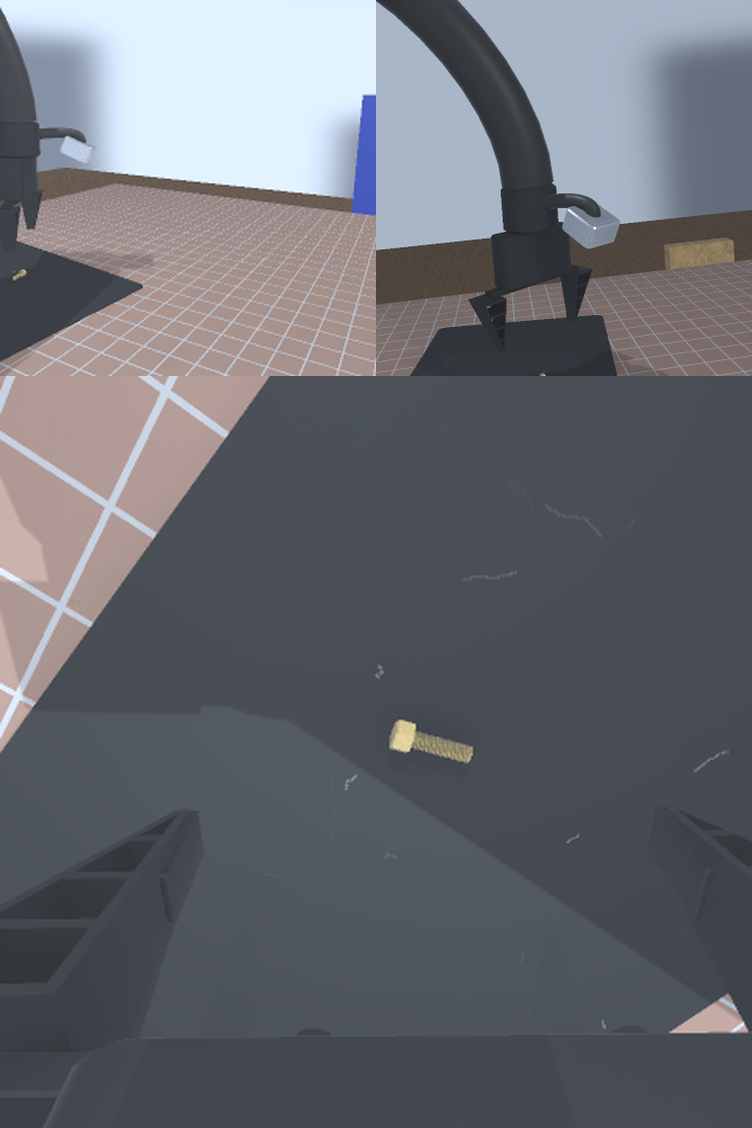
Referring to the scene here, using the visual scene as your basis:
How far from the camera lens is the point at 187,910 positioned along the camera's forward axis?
205 mm

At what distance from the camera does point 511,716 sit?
6.99 inches

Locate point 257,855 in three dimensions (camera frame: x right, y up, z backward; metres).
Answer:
(-0.036, -0.032, -0.196)

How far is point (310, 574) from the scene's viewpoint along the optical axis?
159 mm

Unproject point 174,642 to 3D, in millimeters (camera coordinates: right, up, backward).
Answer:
(-53, 28, -166)

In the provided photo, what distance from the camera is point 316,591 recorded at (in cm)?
16.1

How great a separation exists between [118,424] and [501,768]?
130mm

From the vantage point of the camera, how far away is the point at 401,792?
188 millimetres

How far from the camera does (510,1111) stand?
0.059m

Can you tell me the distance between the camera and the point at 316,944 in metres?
0.213

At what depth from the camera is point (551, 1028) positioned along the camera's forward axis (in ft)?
0.762

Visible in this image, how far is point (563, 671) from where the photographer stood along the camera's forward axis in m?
0.172

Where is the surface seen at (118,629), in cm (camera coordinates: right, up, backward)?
(-6.6, 3.1, -16.5)
